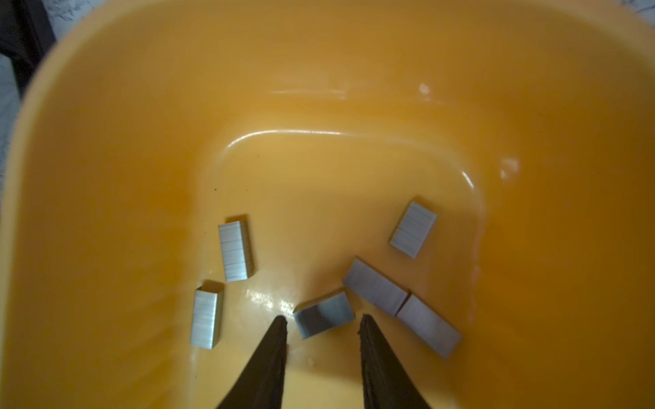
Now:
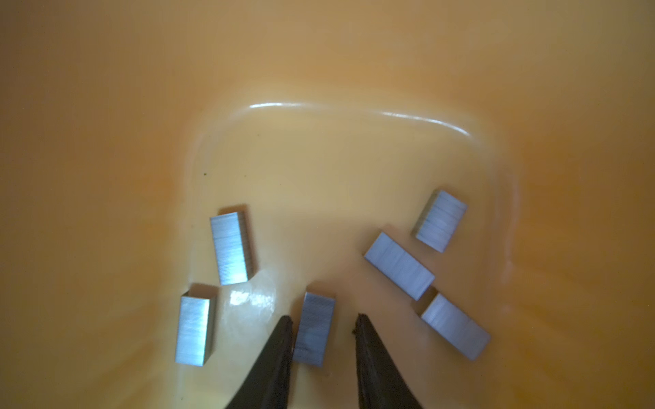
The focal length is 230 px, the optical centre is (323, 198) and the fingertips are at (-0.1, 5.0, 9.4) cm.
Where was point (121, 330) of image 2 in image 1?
[147, 315]
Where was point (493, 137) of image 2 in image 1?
[459, 154]
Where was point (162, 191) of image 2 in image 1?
[179, 204]
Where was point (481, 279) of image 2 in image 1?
[452, 283]
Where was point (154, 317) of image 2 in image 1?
[173, 306]
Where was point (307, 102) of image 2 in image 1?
[298, 127]
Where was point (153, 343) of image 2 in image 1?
[171, 328]
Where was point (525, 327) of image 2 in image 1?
[490, 327]
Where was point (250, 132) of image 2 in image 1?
[251, 152]
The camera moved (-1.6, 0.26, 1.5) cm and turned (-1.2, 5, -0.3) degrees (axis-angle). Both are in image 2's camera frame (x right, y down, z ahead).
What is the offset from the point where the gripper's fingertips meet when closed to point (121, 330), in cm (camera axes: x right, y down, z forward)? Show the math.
Match in image 1: (147, 315)
Lens distortion: small
Without the rotation = (147, 315) rotated by (1.2, -5, 0.3) degrees = (114, 316)
Shift in y = 316 − 330 = -14 px
Pixels from centre = 316 − 198 = 118 px
Depth = (focal length × move down − pixels from centre × move ahead) / shift = (230 × 0.26 − 118 × 1.5) / (-14) = (59.8 − 177) / (-14) = -117.2 / (-14) = 8.4 cm
Right of the camera ≈ -7.4 cm
Down from the camera ≈ 4.5 cm
From the fingertips = (right, down, depth) − fingertips = (-7.4, 4.5, 8.4) − (-0.1, 5.0, 9.4) = (-7.3, -0.5, -1.0) cm
Between the fingers? no
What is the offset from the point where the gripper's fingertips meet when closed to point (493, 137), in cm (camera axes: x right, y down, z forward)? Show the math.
Match in image 1: (459, 154)
Lens distortion: small
Without the rotation = (459, 154) rotated by (1.2, -5, 0.3) degrees = (434, 152)
Shift in x = 434 − 493 = -59 px
Pixels from centre = 434 − 323 = 111 px
Depth = (focal length × move right − pixels from centre × move ahead) / shift = (230 × (-1.6) − 111 × 1.5) / (-59) = (-368 − 166.5) / (-59) = -534.5 / (-59) = 9.1 cm
Right of the camera = (x − centre x) × depth / focal length = (493 − 323) × 9.1 / 230 = 6.7 cm
Down from the camera = (y − centre y) × depth / focal length = (137 − 198) × 9.1 / 230 = -2.4 cm
From the fingertips = (right, down, depth) − fingertips = (6.7, -2.4, 9.1) − (-0.1, 5.0, 9.4) = (6.8, -7.4, -0.3) cm
Between the fingers? no
